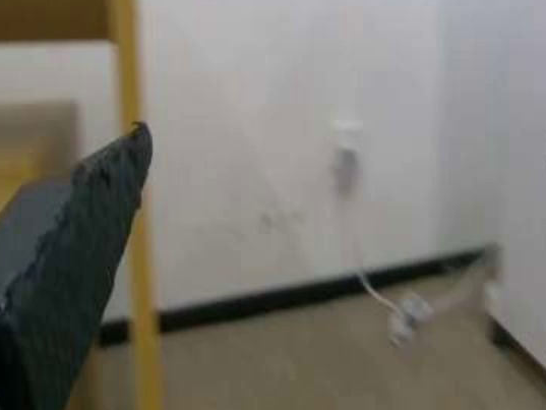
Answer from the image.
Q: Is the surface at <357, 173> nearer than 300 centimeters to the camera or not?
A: Yes
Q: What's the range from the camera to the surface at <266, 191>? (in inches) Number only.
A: 51.0
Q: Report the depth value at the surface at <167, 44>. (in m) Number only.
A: 1.171
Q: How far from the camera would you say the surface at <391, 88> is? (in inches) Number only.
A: 52.5
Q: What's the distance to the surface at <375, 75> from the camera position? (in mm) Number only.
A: 1315
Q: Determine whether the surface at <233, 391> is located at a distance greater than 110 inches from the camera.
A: No
